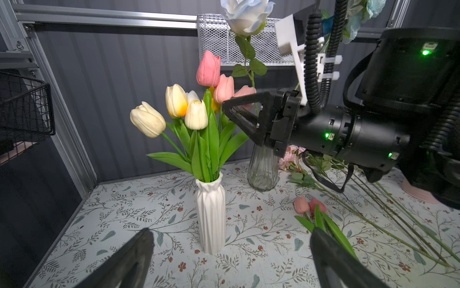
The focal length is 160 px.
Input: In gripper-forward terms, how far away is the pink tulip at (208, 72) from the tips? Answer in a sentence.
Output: The forward offset of the pink tulip at (208, 72) from the gripper's fingertips along the gripper's axis is 18.7 cm.
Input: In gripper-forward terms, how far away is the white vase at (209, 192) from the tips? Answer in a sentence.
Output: The forward offset of the white vase at (209, 192) from the gripper's fingertips along the gripper's axis is 16.1 cm.
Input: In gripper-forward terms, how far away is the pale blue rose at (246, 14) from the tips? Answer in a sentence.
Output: The forward offset of the pale blue rose at (246, 14) from the gripper's fingertips along the gripper's axis is 20.4 cm.
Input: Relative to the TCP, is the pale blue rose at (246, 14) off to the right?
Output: yes
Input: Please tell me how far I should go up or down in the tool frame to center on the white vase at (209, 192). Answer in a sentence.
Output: For the arm to point straight at the white vase at (209, 192), its up/down shift in the tool frame is 11.8 cm down.
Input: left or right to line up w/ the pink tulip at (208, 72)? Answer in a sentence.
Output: The pink tulip at (208, 72) lies to the gripper's left.
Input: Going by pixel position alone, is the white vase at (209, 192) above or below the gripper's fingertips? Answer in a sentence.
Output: In the picture, the white vase at (209, 192) is above the gripper's fingertips.
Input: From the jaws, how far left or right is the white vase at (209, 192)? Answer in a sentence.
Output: The left/right displacement of the white vase at (209, 192) relative to the tool tip is 3.6 cm left.
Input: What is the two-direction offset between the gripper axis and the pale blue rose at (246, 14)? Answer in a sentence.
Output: In the gripper's frame, pointing the fingers straight at the pale blue rose at (246, 14) calls for a shift of 2.3 cm right and 13.5 cm up.
